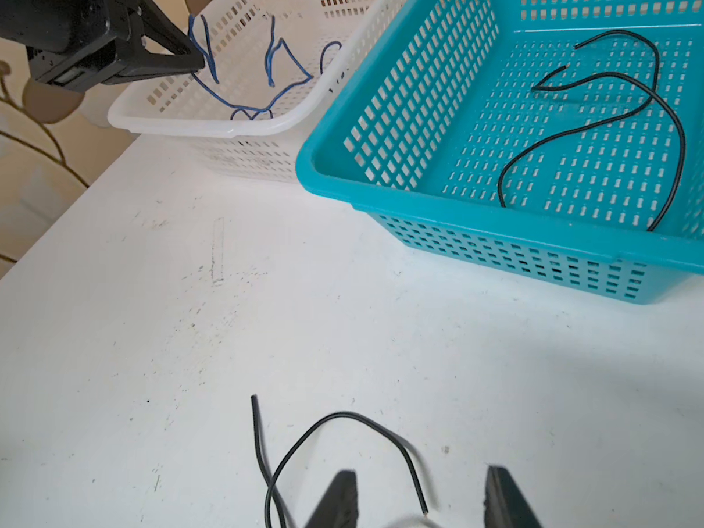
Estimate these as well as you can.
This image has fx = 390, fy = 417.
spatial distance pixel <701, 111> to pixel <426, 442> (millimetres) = 309
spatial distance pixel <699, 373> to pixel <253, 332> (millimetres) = 320
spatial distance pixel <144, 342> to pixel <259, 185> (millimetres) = 188
